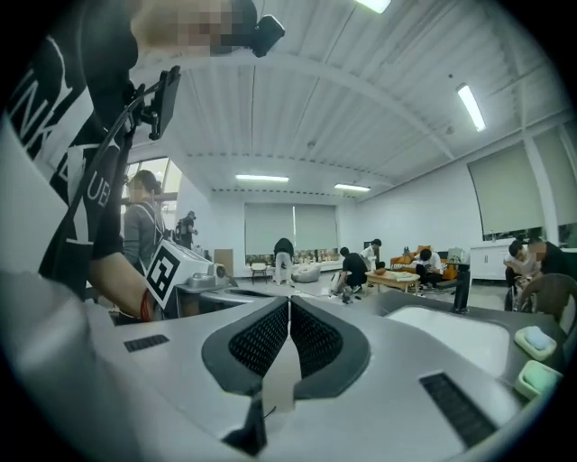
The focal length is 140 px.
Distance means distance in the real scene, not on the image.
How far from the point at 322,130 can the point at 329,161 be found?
978mm

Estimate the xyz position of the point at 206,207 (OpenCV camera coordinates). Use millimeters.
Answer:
(-2727, -751, 4028)

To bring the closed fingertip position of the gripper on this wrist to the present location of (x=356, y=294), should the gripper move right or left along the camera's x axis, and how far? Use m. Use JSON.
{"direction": "right", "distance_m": 1.309}

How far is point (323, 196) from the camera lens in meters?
5.035

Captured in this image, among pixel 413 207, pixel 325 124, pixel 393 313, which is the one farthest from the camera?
pixel 413 207

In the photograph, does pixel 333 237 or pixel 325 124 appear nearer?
pixel 325 124

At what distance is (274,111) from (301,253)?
412.2cm

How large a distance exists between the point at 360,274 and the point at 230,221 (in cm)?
397.3

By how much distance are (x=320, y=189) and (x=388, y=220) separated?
252.0 cm

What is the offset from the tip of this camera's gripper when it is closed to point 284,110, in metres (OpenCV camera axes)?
(-0.071, -1.736, 1.428)

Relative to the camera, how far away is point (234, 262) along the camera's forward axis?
415.7cm

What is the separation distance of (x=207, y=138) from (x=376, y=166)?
147.30 inches

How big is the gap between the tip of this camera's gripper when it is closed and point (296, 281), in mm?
4029

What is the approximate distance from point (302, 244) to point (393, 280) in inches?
130.34

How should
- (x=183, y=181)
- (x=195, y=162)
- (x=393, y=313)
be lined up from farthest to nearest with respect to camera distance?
1. (x=183, y=181)
2. (x=195, y=162)
3. (x=393, y=313)

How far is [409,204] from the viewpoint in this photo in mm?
3155

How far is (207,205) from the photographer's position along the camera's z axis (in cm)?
404.5

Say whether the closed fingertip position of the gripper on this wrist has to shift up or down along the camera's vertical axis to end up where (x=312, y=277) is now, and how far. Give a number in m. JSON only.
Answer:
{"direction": "down", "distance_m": 1.299}

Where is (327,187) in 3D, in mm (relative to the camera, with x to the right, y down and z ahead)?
(1243, -1440, 4283)

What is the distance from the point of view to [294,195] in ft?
15.734

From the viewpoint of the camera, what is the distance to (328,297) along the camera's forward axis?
2.460 m

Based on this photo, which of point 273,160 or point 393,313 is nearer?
point 393,313

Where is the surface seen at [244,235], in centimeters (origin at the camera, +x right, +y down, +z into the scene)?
(-149.2, 16.8, 435.0)

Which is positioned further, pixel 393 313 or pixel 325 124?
pixel 325 124

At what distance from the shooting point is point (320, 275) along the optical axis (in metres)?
4.283

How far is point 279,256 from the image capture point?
3.575 m

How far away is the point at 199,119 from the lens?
1.450 meters
